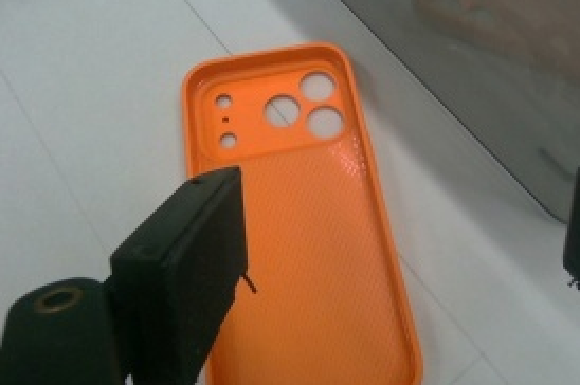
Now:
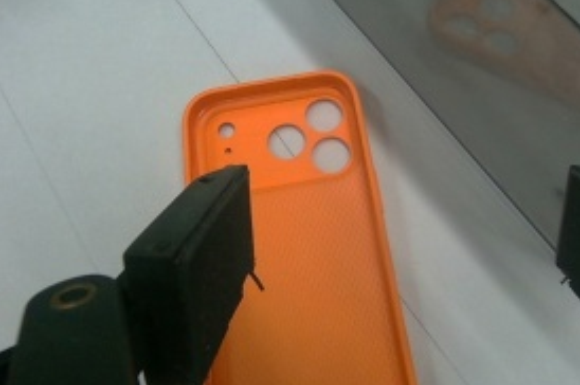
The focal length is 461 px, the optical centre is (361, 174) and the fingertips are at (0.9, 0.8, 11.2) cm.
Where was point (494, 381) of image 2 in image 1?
[488, 327]
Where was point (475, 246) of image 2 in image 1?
[465, 203]
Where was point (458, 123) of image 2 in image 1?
[445, 90]
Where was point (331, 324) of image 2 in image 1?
[329, 282]
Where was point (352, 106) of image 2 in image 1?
[345, 78]
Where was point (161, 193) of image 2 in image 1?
[161, 161]
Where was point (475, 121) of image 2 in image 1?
[461, 84]
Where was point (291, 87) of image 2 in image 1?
[284, 60]
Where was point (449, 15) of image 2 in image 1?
out of view
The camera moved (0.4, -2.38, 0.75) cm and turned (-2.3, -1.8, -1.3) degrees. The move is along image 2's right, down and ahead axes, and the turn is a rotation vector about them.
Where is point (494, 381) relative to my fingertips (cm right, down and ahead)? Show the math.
In image 1: (488, 327)
Lens distortion: small
With the camera's turn undone = (488, 327) rotated by (2.3, 1.8, 1.3) degrees = (499, 311)
Disparity in y = 311 − 381 = -70 px
Pixels from centre = 311 − 174 = 137 px
Depth = (focal length × move down − pixels from centre × move ahead) / disparity = (461 × (-2.38) − 137 × 0.75) / (-70) = (-1097.18 − 102.75) / (-70) = -1199.93 / (-70) = 17.1 cm
Right of the camera = (x − centre x) × depth / focal length = (494 − 361) × 17.1 / 461 = 4.9 cm
Down from the camera = (y − centre y) × depth / focal length = (381 − 174) × 17.1 / 461 = 7.7 cm
Offset = (right, down, depth) − fingertips = (4.9, 7.7, 17.1) − (0.9, 0.8, 11.2) = (4.0, 6.9, 5.9) cm
Would the fingertips close on that exact spot? no
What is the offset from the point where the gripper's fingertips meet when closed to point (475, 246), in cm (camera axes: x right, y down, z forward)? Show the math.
In image 1: (465, 203)
Lens distortion: small
With the camera's turn undone = (465, 203) rotated by (2.3, 1.8, 1.3) degrees = (480, 187)
Disparity in y = 187 − 246 = -59 px
Pixels from centre = 187 − 174 = 13 px
Depth = (focal length × move down − pixels from centre × move ahead) / disparity = (461 × (-2.38) − 13 × 0.75) / (-59) = (-1097.18 − 9.75) / (-59) = -1106.93 / (-59) = 18.8 cm
Right of the camera = (x − centre x) × depth / focal length = (475 − 361) × 18.8 / 461 = 4.6 cm
Down from the camera = (y − centre y) × depth / focal length = (246 − 174) × 18.8 / 461 = 2.9 cm
Offset = (right, down, depth) − fingertips = (4.6, 2.9, 18.8) − (0.9, 0.8, 11.2) = (3.7, 2.1, 7.6) cm
Would the fingertips close on that exact spot? no
